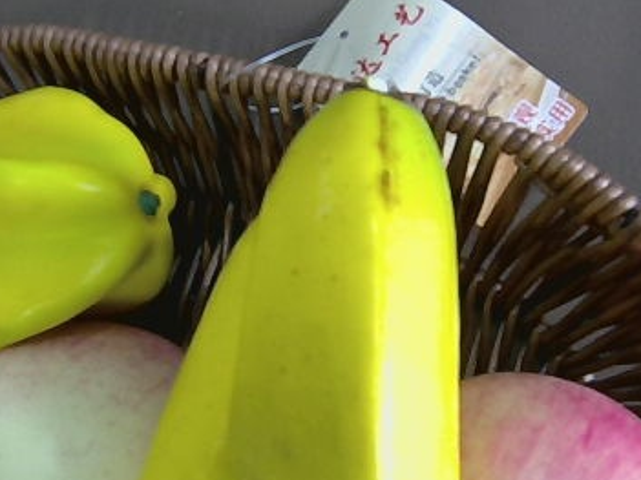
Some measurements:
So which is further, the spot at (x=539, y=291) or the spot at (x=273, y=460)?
The spot at (x=539, y=291)
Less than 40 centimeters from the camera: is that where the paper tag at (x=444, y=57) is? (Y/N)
Y
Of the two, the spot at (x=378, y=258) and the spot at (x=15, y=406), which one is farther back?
The spot at (x=15, y=406)
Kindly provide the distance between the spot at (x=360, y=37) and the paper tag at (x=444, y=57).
Approximately 2.4 centimeters
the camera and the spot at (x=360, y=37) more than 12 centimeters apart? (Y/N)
Y
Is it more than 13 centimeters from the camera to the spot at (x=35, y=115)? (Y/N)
Y
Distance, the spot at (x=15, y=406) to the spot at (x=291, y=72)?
Approximately 9.9 centimeters
